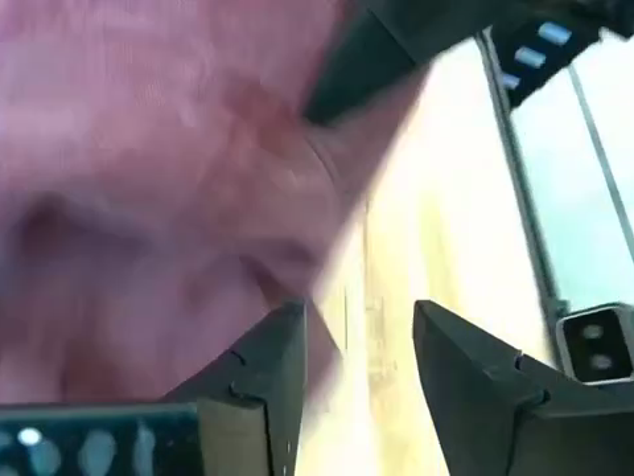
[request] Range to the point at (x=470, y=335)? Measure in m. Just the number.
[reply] 0.083
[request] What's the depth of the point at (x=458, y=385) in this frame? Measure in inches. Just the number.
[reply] 3.1
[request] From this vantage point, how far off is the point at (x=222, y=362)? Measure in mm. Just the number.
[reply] 70
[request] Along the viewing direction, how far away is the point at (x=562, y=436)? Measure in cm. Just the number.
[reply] 5.1
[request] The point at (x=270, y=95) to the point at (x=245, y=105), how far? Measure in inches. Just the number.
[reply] 0.4
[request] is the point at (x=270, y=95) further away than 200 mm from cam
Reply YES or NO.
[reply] NO
